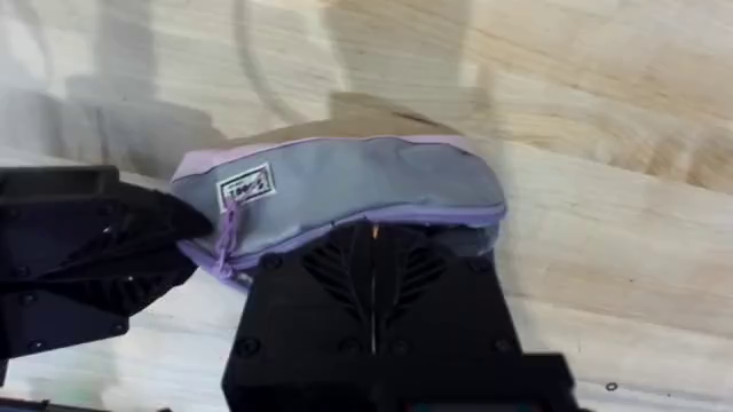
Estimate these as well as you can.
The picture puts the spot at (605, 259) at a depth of 352 millimetres.
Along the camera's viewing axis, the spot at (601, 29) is 267 millimetres out.
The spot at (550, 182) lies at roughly 318 millimetres from the camera.
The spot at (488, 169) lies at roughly 260 millimetres from the camera.
